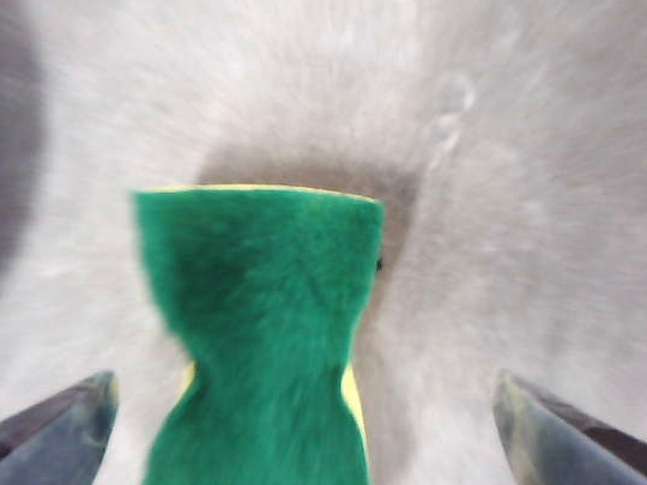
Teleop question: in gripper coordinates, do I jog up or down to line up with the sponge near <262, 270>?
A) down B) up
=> B
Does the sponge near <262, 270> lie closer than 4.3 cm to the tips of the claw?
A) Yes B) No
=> A
